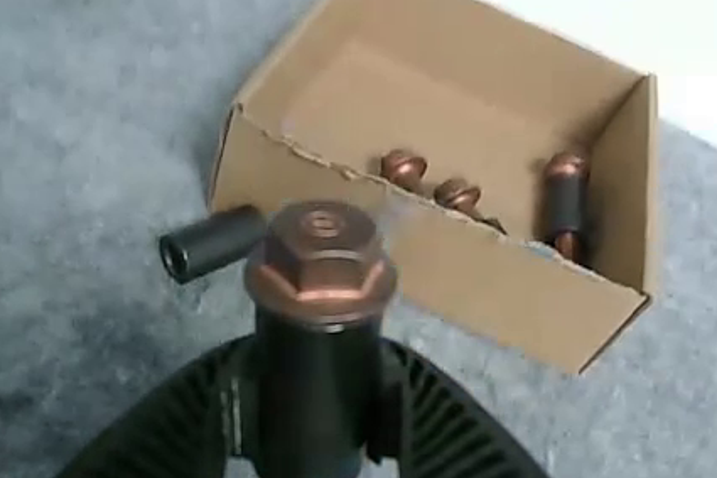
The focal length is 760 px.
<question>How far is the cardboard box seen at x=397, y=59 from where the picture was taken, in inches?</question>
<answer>15.3in</answer>
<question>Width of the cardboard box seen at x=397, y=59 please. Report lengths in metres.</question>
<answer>0.150m</answer>
